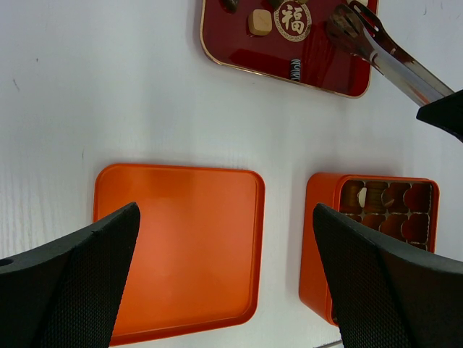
Is the gripper to the left of the red tray at (x=330, y=70) in the image?
Answer:
yes
Distance from the end of the fingers to the orange lid, please.
Answer:
20.3 cm
From where this photo was taken, how far away is the red tray at (x=330, y=70)?
Answer:
37.9 cm
